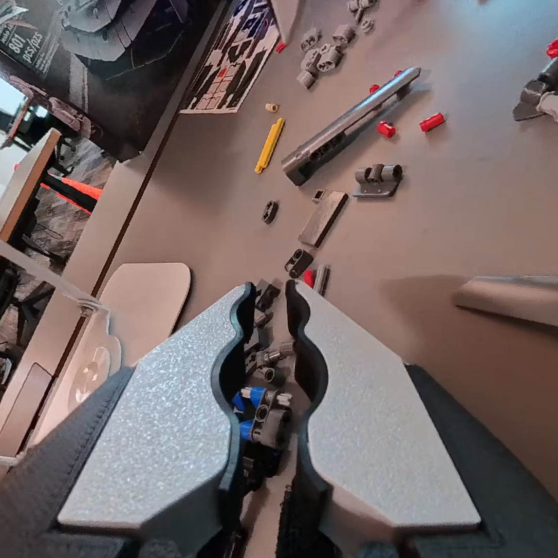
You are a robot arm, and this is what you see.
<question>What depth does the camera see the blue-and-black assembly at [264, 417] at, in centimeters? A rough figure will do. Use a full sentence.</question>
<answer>Seen from the camera, the blue-and-black assembly at [264, 417] lies at a depth of 17 centimeters.</answer>
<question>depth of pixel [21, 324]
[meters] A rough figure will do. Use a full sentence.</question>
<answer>The distance between the lens and pixel [21, 324] is 3.64 meters.</answer>
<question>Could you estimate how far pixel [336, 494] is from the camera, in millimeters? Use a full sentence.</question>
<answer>From the lens, pixel [336, 494] is about 64 millimeters away.</answer>
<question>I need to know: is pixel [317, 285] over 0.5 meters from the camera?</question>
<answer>No.</answer>
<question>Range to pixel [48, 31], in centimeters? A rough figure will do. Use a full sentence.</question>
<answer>From the lens, pixel [48, 31] is about 48 centimeters away.</answer>
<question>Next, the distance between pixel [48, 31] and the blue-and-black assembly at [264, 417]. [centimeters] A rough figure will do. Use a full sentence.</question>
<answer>Measured in 3D, the distance from pixel [48, 31] to the blue-and-black assembly at [264, 417] is 51 centimeters.</answer>
